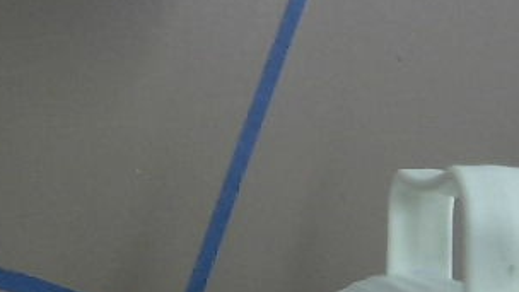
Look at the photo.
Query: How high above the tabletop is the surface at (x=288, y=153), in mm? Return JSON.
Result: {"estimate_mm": 0}
